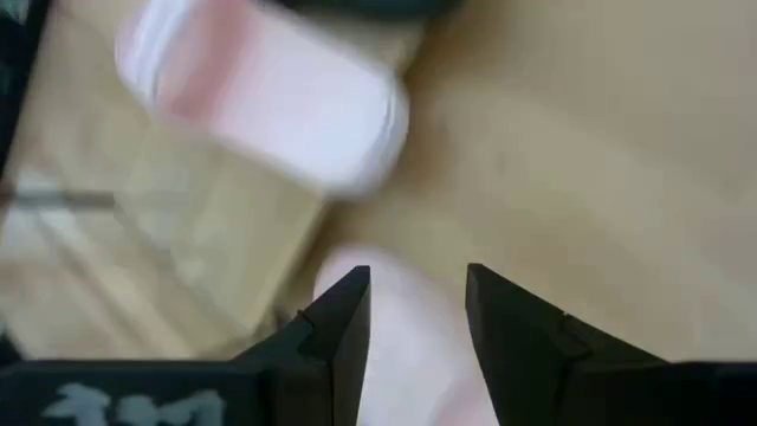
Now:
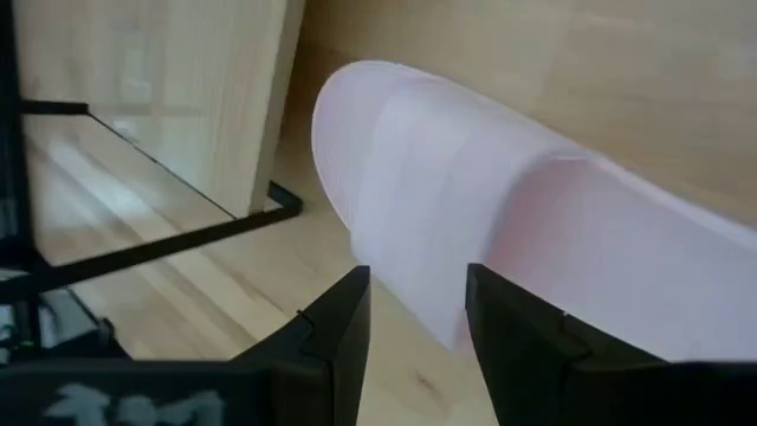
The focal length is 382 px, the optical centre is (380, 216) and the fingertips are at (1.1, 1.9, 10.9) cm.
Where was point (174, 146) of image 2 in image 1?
[196, 264]
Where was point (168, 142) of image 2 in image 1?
[190, 259]
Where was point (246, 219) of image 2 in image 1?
[251, 335]
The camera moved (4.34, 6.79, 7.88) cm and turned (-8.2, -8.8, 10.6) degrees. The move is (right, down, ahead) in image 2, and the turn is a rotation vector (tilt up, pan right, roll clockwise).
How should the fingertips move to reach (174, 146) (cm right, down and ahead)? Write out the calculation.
Same point in image 1: (196, 264)
Lens distortion: small
With the camera's turn undone = (196, 264) rotated by (8.2, 8.8, -10.6) degrees = (271, 234)
Parallax in x = 271 − 174 = 97 px
Pixels from centre = 271 − 380 = -109 px
Depth = (focal length × move right − pixels from centre × move ahead) / parallax = (382 × 4.34 − (-109) × 7.88) / 97 = (1657.88 − (-858.92)) / 97 = 2516.8 / 97 = 25.9 cm
Right of the camera ≈ -14.0 cm
Down from the camera ≈ -4.9 cm
From the fingertips = (right, down, depth) − fingertips = (-14.0, -4.9, 25.9) − (1.1, 1.9, 10.9) = (-15.1, -6.8, 15.0) cm
Between the fingers? no
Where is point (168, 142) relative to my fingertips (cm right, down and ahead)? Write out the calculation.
Same point in image 1: (190, 259)
Lens distortion: small
With the camera's turn undone = (190, 259) rotated by (8.2, 8.8, -10.6) degrees = (265, 230)
Parallax in x = 265 − 168 = 97 px
Pixels from centre = 265 − 380 = -115 px
Depth = (focal length × move right − pixels from centre × move ahead) / parallax = (382 × 4.34 − (-115) × 7.88) / 97 = (1657.88 − (-906.2)) / 97 = 2564.08 / 97 = 26.4 cm
Right of the camera = (x − centre x) × depth / focal length = (168 − 380) × 26.4 / 382 = -14.7 cm
Down from the camera = (y − centre y) × depth / focal length = (142 − 216) × 26.4 / 382 = -5.1 cm
From the fingertips = (right, down, depth) − fingertips = (-14.7, -5.1, 26.4) − (1.1, 1.9, 10.9) = (-15.8, -7.0, 15.5) cm
Between the fingers? no
